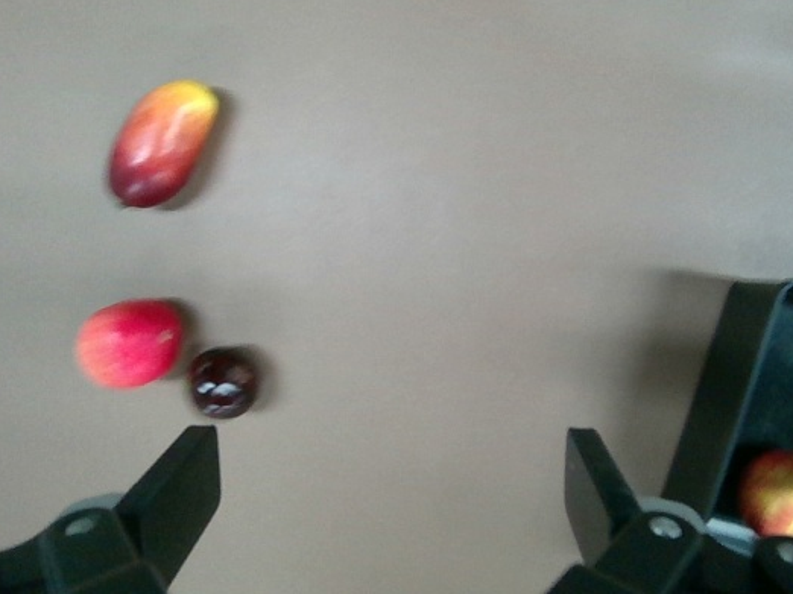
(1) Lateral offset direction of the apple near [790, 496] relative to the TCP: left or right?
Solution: Right.
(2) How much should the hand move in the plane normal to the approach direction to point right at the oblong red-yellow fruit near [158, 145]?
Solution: Left by 21 centimeters / up by 11 centimeters.
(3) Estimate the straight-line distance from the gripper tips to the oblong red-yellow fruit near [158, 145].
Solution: About 40 centimeters.
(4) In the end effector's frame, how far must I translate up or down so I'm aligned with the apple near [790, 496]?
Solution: Down by 14 centimeters.
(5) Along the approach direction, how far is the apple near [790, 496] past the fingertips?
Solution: About 24 centimeters.
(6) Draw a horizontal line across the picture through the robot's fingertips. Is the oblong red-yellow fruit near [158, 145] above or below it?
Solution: Above.
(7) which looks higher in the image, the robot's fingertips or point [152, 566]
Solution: The robot's fingertips.
